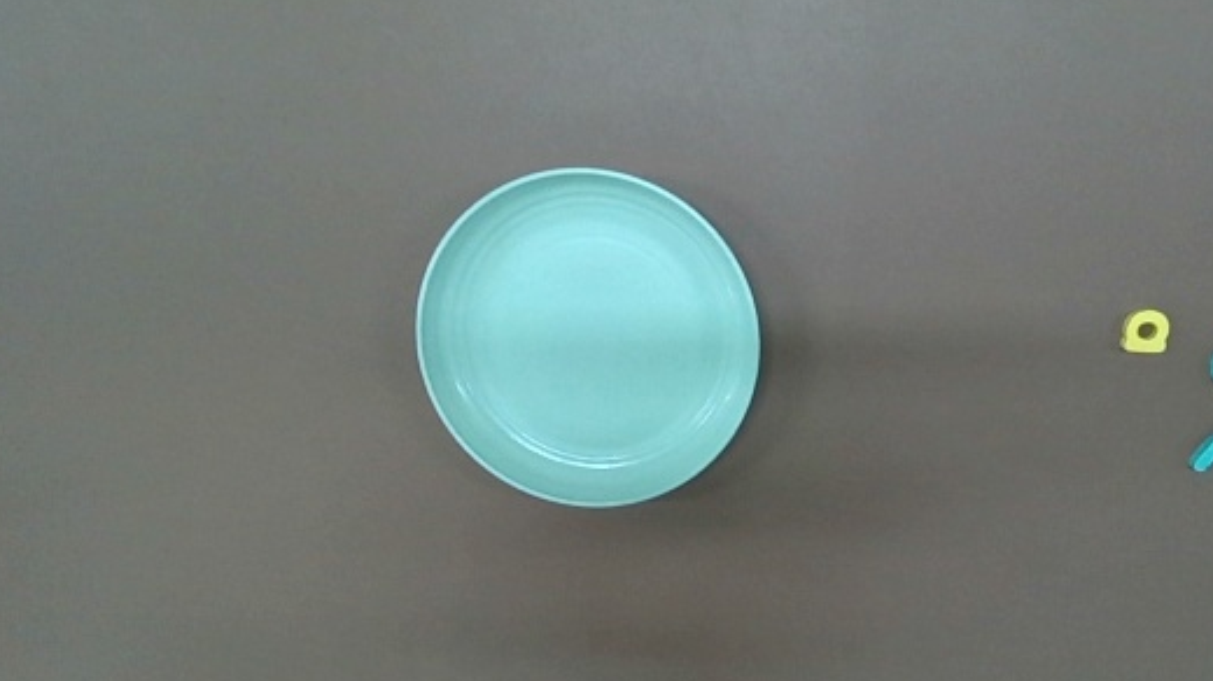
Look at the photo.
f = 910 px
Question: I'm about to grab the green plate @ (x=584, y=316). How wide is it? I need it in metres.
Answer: Side to side, the width of the green plate @ (x=584, y=316) is about 0.196 metres.

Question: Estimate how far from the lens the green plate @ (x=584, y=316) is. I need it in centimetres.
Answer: The estimated depth of the green plate @ (x=584, y=316) from the camera is 53.5 centimetres.

